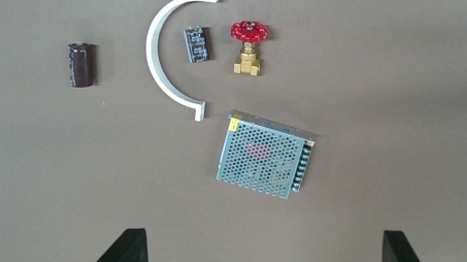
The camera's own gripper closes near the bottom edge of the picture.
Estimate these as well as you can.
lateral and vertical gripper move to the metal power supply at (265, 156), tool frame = 2.6 centimetres left, then 5.3 centimetres down
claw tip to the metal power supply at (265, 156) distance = 41.5 centimetres
